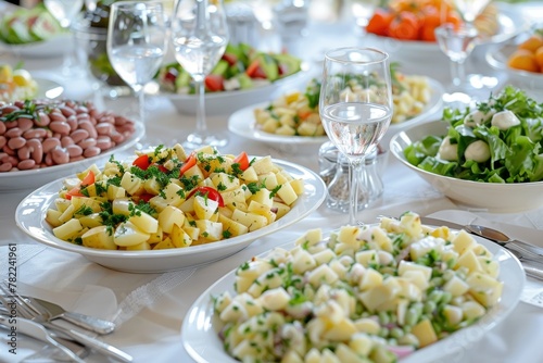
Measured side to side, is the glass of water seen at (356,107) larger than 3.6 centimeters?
Yes.
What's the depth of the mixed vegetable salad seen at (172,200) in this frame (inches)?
45.4 inches.
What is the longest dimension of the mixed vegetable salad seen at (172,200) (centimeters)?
25.9 centimeters.
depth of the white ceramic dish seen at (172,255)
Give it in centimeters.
111.9 centimeters.
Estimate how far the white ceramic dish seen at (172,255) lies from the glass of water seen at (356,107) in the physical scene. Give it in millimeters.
236 millimeters.
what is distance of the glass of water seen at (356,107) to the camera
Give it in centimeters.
116.8 centimeters.
